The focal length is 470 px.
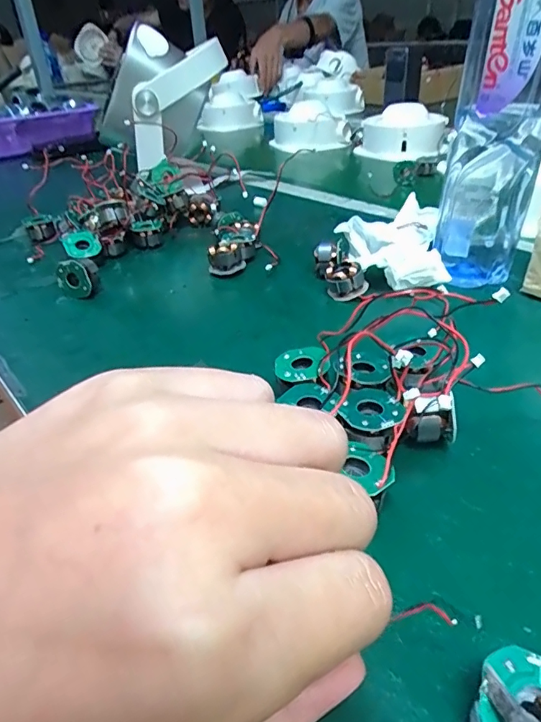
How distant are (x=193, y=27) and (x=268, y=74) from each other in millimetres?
250

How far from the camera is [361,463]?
20.4cm

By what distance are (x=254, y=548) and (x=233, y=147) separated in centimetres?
111.9

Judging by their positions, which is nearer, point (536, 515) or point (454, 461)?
point (536, 515)

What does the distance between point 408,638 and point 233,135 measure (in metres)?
1.07

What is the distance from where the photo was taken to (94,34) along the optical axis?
1.54 meters

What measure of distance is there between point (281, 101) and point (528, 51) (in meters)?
1.00

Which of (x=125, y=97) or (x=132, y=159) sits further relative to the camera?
(x=132, y=159)

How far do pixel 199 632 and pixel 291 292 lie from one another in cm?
33.6

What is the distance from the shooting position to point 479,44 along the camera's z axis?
29.5 cm

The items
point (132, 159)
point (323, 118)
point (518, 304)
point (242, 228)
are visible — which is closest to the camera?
point (518, 304)

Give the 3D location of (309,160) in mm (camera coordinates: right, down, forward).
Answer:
(68, -345, 809)

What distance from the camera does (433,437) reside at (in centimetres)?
22.7

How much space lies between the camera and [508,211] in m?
0.35

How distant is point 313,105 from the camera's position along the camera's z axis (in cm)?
83.8

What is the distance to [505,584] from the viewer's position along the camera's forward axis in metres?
0.17

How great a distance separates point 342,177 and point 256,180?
0.928 feet

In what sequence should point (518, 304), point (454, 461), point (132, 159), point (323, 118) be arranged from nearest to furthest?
point (454, 461)
point (518, 304)
point (132, 159)
point (323, 118)

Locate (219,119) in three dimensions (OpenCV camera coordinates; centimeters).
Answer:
(-11.3, -53.0, 103.3)

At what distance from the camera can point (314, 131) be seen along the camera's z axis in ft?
2.64

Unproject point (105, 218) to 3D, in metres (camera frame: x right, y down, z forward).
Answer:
(-0.152, -0.131, 0.435)

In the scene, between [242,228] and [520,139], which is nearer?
[520,139]

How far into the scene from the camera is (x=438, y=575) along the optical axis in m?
0.18
